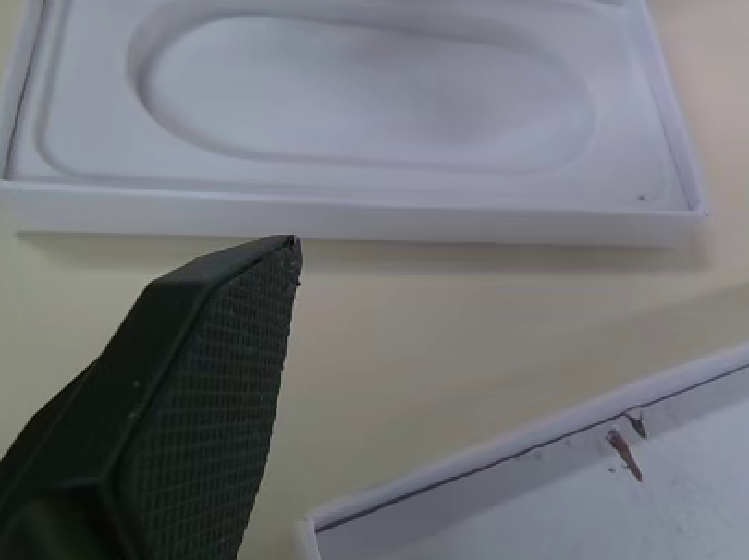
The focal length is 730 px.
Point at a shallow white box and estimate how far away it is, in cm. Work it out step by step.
Position in the image: (219, 76)
Edges: (12, 61), (669, 80)
Span in pixels = sqrt((669 - 12)**2 + (80 - 61)**2) = 657 px
Real span ~ 18.9 cm
Distance = focal length * real span / span in pixels = 730 * 18.9 / 657 = 21.0 cm
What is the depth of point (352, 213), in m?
0.19
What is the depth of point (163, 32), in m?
0.20
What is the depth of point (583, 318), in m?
0.20
